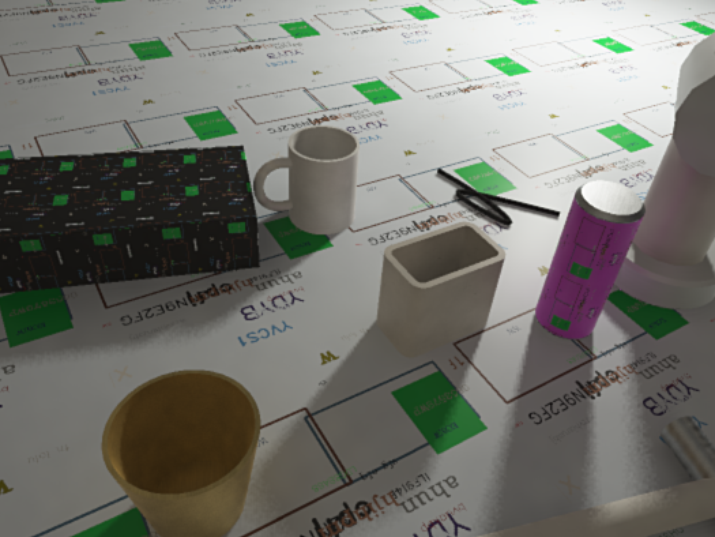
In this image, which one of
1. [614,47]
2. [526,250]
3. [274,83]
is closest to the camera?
[526,250]

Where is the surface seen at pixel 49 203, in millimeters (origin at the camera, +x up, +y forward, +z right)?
(55, 550, -261)

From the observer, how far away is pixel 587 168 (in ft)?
2.513

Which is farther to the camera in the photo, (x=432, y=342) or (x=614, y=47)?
(x=614, y=47)

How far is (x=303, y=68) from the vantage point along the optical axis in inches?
36.38

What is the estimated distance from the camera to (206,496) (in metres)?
0.341

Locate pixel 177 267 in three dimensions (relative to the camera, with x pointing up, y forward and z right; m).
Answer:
(0.001, 0.571, -0.159)

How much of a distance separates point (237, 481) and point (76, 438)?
0.156m

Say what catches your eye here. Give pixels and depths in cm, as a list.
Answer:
- hammer [590, 532]: 38.8 cm
- cup [185, 453]: 42.7 cm
- bin [441, 300]: 48.9 cm
- mug [316, 180]: 59.4 cm

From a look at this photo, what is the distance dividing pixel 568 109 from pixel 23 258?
704 millimetres

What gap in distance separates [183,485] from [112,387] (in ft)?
0.349

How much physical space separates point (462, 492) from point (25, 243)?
0.390m

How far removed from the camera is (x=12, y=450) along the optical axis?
437mm

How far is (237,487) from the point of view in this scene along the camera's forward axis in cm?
36.3

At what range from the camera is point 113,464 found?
352 millimetres

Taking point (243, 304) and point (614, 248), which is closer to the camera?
point (614, 248)

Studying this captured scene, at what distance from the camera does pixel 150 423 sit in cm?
39.8

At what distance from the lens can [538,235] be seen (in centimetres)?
65.7
